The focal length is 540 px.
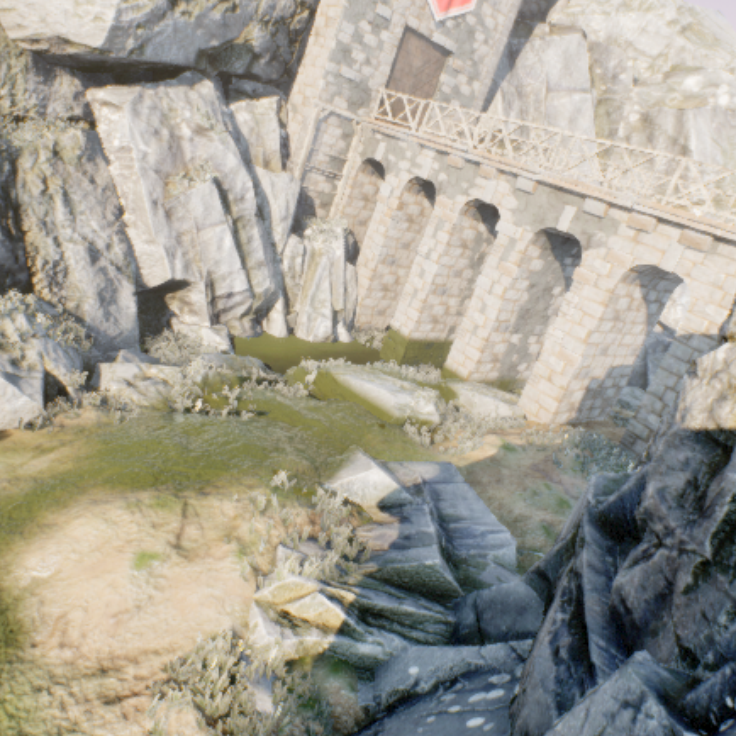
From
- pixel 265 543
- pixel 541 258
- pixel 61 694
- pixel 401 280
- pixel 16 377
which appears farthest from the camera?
pixel 401 280

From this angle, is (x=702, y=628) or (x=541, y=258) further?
(x=541, y=258)

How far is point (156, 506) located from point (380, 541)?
3779mm

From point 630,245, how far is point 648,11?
24.3m

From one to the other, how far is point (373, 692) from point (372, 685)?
3.6 inches

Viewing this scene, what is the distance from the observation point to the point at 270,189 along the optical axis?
19298 millimetres

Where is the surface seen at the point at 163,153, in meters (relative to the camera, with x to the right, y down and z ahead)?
(-6.43, -6.77, 16.27)

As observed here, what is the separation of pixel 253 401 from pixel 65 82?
1106 cm

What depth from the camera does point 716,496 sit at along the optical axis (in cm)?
454

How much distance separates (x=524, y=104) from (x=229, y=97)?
51.8 feet

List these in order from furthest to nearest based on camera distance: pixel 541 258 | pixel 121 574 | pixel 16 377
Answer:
pixel 541 258
pixel 16 377
pixel 121 574

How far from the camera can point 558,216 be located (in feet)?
50.5

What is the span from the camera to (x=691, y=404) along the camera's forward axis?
545 cm

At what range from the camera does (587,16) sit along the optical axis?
92.1 ft

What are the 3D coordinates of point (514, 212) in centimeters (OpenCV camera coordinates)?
(457, -489, 1647)

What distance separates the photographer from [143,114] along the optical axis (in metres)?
15.8

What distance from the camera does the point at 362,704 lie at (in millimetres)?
7443

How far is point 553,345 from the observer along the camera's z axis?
619 inches

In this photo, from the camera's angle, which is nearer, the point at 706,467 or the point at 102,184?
the point at 706,467

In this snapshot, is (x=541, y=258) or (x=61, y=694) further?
(x=541, y=258)

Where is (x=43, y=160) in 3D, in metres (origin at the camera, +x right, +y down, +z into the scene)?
(-8.89, -5.71, 14.16)

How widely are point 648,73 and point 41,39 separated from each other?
3043 cm

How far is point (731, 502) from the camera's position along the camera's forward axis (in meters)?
4.27
